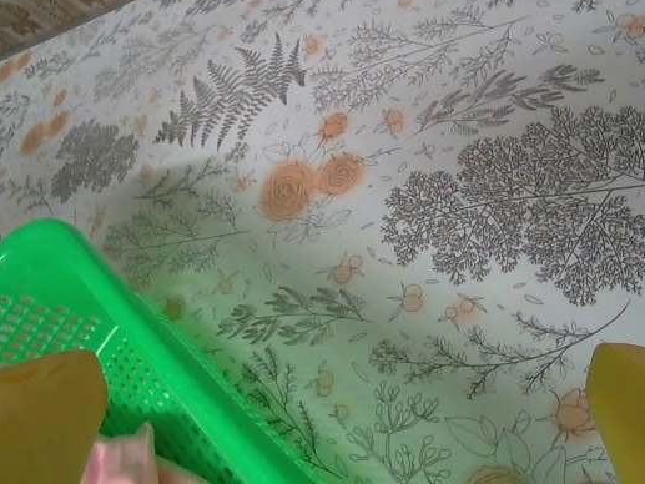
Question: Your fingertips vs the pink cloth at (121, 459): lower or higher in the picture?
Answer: higher

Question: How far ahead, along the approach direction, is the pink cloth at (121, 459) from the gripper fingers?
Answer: approx. 0.121 meters

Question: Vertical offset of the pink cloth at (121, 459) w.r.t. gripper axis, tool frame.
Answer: 0.196 meters down

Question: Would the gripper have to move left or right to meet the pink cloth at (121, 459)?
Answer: left

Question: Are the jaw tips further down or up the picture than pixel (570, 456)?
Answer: up

